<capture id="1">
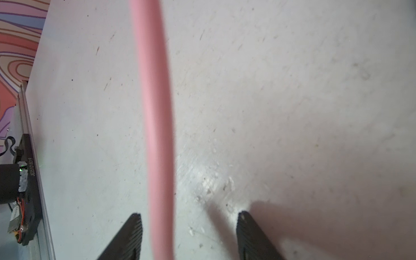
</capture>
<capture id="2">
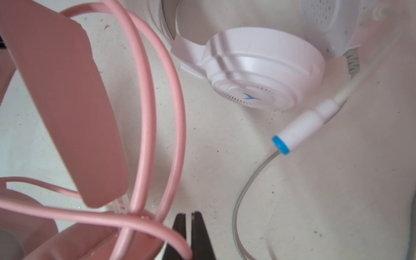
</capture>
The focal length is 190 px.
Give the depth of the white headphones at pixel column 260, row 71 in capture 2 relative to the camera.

~13.2 cm

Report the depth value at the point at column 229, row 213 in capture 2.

~22.1 cm

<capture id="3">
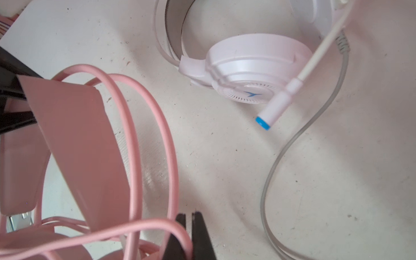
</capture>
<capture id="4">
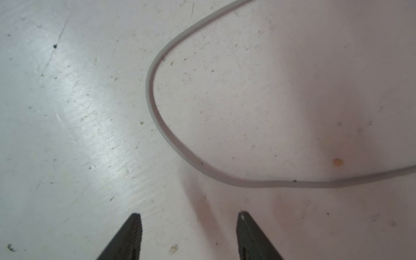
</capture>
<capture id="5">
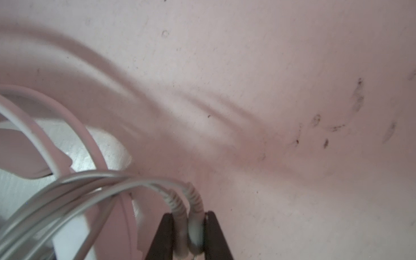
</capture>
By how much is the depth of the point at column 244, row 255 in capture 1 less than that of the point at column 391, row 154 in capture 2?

12.0 cm

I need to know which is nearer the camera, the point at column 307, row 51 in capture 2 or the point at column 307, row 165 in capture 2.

the point at column 307, row 51 in capture 2

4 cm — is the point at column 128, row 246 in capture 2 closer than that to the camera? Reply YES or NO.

NO

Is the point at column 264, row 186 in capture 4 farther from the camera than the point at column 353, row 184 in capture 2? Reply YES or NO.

NO

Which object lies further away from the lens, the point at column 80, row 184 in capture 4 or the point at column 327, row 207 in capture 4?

the point at column 327, row 207 in capture 4

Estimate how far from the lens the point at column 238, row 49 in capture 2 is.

~13.1 cm

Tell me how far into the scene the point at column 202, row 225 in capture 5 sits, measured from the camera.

~9.2 cm

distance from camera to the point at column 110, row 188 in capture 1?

~17.6 cm

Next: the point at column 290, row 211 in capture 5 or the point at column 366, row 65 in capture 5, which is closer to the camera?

the point at column 366, row 65 in capture 5

